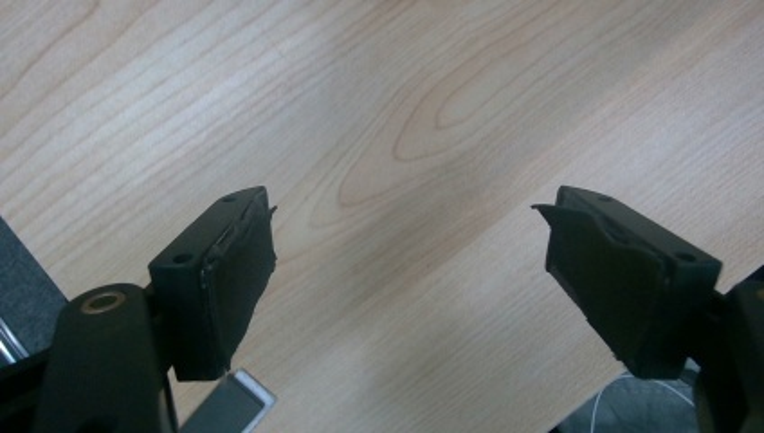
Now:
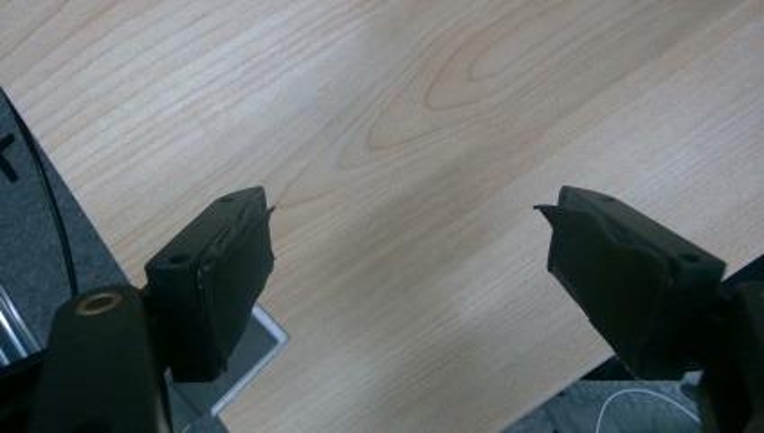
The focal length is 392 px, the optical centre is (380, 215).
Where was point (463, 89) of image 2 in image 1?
[432, 138]
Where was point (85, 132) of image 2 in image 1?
[51, 210]
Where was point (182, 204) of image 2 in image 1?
hidden
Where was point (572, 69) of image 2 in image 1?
[540, 109]
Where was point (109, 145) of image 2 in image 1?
[77, 221]
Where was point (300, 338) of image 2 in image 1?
[286, 400]
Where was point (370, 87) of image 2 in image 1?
[336, 143]
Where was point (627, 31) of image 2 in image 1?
[595, 66]
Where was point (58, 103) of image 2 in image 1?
[21, 183]
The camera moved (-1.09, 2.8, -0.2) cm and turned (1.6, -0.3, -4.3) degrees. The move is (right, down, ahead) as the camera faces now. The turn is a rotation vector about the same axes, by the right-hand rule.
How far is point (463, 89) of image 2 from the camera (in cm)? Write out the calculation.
Match in image 1: (432, 138)
Lens distortion: small
Without the rotation = (432, 138) rotated by (-1.6, 0.3, 4.3) degrees = (439, 153)
Shift in y = 153 - 89 = 64 px
Pixels from centre = 153 - 215 = -62 px
Depth = (focal length · move down - pixels from centre · move ahead) / shift = (392 · 2.8 - (-62) · (-0.2)) / 64 = (1097.6 - 12.4) / 64 = 1085.2 / 64 = 17.0 cm
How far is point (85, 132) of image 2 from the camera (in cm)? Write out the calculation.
Match in image 1: (51, 210)
Lens distortion: small
Without the rotation = (51, 210) rotated by (-1.6, 0.3, 4.3) degrees = (56, 196)
Shift in y = 196 - 132 = 64 px
Pixels from centre = 196 - 215 = -19 px
Depth = (focal length · move down - pixels from centre · move ahead) / shift = (392 · 2.8 - (-19) · (-0.2)) / 64 = (1097.6 - 3.8) / 64 = 1093.8 / 64 = 17.1 cm
